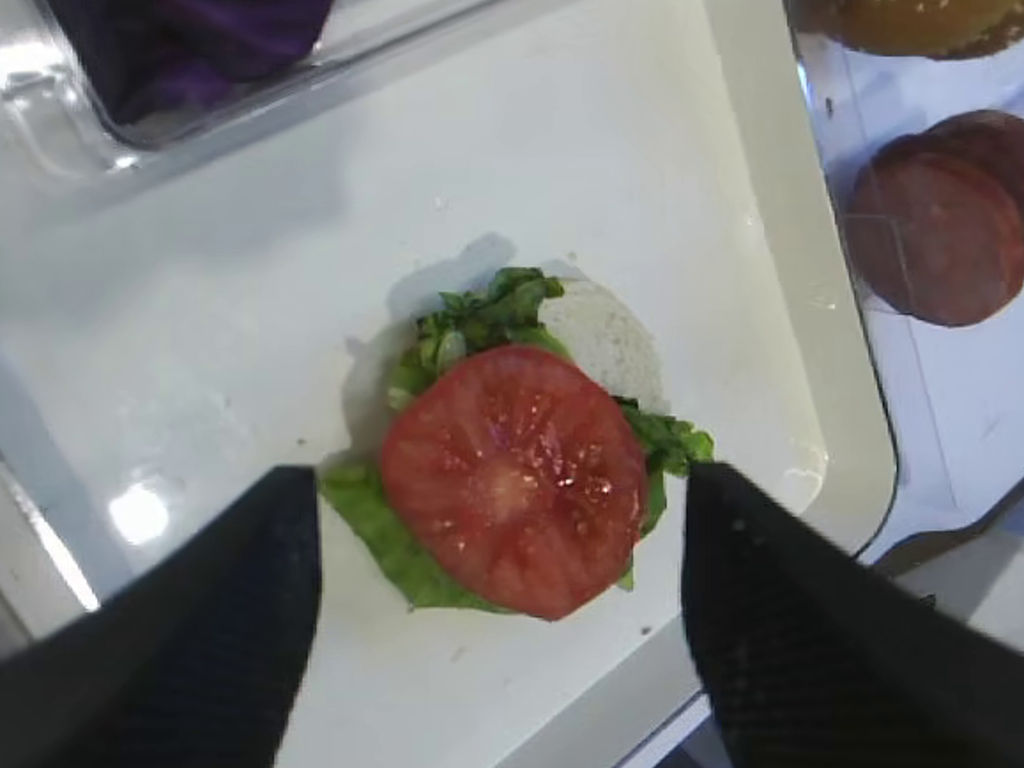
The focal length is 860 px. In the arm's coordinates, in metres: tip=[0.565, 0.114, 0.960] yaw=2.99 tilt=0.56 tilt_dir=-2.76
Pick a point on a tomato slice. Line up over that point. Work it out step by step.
Tomato slice: at (513, 482)
Spot straight below the gripper: (271, 388)
Offset right in the picture ≈ 0.054 m
Offset up in the picture ≈ -0.025 m
Picture right, in the arm's axes = (cos(yaw), sin(yaw)) = (cos(2.99), sin(2.99)) = (-0.989, 0.151)
Picture up, in the arm's axes = (-sin(yaw), cos(yaw)) = (-0.151, -0.989)
Move = offset right × picture right + offset up × picture up = 0.054 × (-0.989, 0.151) + (-0.025) × (-0.151, -0.989) = (-0.050, 0.033) m
Target = tip + move = (0.565, 0.114) + (-0.050, 0.033) = (0.515, 0.147) m
Distance to move = √((-0.050)² + 0.033²) = 0.060 m
Lined up to begin with (within 0.02 m)? 0.060 ≥ 0.02, so no
